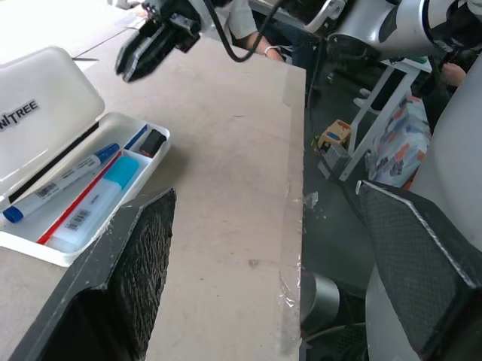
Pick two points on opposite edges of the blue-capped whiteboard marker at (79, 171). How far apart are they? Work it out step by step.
True size ≈ 12.3 cm
Endpoints: (7, 218), (118, 146)
Apparent size = sqrt((118 - 7)^2 + (218 - 146)^2) = 132 px
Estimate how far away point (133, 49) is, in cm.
29.4
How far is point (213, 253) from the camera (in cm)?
27.6
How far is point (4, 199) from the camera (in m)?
0.237
